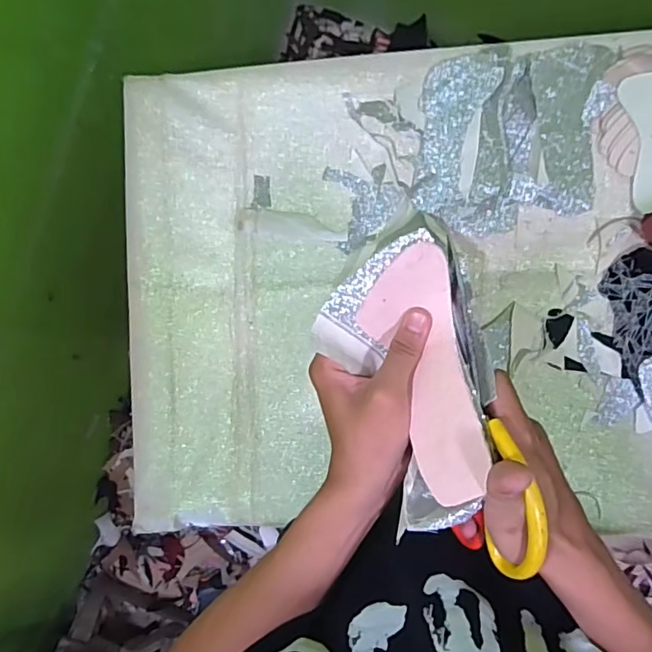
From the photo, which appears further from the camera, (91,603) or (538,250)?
(91,603)

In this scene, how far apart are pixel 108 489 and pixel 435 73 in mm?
1244

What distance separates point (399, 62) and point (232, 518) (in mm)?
628

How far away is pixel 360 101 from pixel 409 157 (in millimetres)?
97

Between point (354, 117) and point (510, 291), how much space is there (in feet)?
0.979

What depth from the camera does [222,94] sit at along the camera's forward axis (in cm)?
79.1

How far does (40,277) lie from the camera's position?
0.987 meters

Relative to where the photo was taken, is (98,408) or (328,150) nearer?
(328,150)

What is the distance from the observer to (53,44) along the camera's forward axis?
0.881m

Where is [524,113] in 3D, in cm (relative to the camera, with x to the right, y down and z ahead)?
(23.8, -24.3, 71.0)

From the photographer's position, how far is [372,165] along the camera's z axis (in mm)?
743

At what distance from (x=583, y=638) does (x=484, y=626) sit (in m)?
0.084

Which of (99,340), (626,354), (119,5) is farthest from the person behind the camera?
(99,340)

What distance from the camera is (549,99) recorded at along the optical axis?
0.711 m

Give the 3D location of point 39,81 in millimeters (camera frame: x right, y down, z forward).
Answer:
(-419, -341, 878)

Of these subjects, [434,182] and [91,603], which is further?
[91,603]

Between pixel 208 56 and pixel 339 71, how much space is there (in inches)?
25.73

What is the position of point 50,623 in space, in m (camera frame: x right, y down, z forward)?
(-0.737, 0.795, 1.322)

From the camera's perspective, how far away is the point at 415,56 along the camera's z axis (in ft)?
2.487

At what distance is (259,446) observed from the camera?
72.4 centimetres

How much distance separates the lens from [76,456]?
122.7 cm

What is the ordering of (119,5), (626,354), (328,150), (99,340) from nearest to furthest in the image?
1. (626,354)
2. (328,150)
3. (119,5)
4. (99,340)

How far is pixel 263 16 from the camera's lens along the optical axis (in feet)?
4.914
